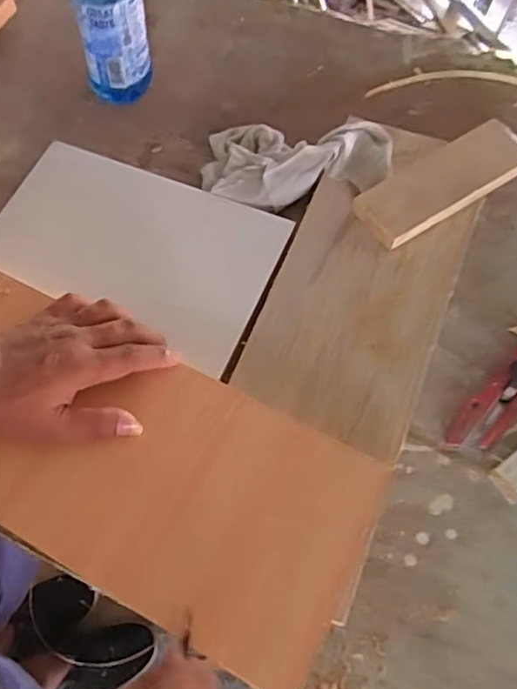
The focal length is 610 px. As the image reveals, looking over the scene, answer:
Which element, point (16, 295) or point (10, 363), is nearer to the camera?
point (10, 363)

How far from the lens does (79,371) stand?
15.66 inches

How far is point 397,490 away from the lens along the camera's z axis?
1.496 ft

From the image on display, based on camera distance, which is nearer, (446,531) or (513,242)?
(446,531)

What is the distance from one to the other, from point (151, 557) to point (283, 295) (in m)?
0.234

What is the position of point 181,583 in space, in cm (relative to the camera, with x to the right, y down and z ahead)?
(-4.8, 14.9, 37.1)

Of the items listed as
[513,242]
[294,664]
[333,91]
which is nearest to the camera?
[294,664]

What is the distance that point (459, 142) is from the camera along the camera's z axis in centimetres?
56.8

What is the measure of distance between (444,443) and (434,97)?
1.143 ft

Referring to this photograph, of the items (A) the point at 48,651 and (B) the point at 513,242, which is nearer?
(B) the point at 513,242

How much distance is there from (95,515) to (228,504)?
8.8 centimetres

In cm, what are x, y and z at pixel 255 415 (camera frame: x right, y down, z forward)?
(-0.3, 5.1, 43.5)

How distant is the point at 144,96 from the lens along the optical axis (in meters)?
0.623

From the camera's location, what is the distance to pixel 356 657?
39.9 centimetres

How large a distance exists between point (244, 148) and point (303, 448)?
0.975ft

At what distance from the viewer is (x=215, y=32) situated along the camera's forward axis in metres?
0.666

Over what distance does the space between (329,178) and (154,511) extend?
328mm

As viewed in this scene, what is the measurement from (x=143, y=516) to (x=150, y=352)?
0.113m

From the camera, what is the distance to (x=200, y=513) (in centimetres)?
39.5

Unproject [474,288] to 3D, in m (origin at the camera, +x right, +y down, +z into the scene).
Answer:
(0.178, -0.046, 0.549)

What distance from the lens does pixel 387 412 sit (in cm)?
47.0

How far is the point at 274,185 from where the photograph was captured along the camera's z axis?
549 mm

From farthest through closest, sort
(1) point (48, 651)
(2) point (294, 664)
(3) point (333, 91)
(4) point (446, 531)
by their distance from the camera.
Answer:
1. (1) point (48, 651)
2. (3) point (333, 91)
3. (4) point (446, 531)
4. (2) point (294, 664)
